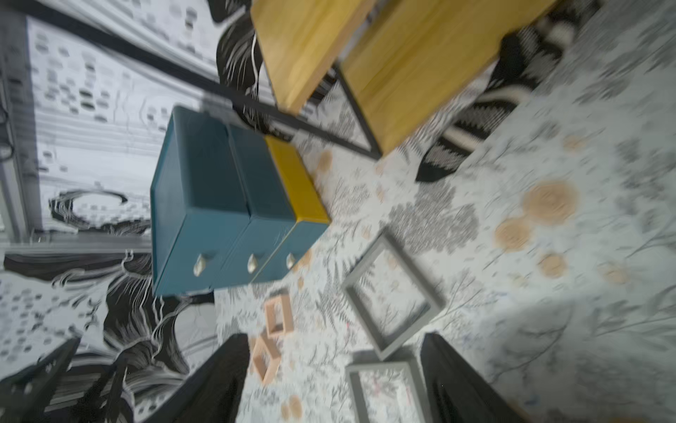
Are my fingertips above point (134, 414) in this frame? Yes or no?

Yes.

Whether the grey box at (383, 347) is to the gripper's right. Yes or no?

Yes.

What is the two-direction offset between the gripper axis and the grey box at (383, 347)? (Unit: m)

0.064 meters to the right and 0.206 meters down.

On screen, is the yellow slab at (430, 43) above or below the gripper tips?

Above.

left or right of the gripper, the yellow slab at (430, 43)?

Right.

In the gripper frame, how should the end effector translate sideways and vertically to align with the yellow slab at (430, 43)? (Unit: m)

0.122 meters to the right and 0.133 meters up.

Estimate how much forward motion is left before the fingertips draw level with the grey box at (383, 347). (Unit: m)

0.146 meters.

